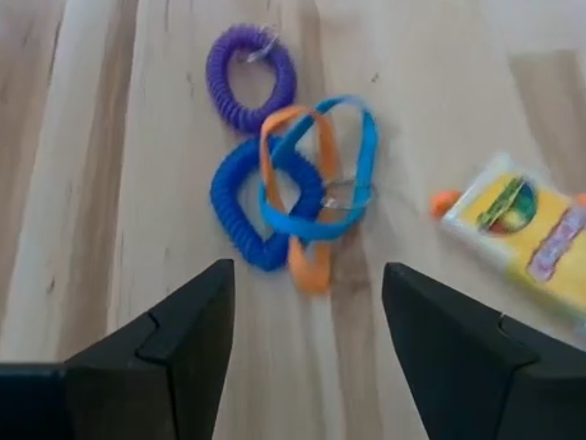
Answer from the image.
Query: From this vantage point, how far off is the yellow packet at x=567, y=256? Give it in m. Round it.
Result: 0.14 metres
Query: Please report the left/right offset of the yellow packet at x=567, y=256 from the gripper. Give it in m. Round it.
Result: right: 0.09 metres
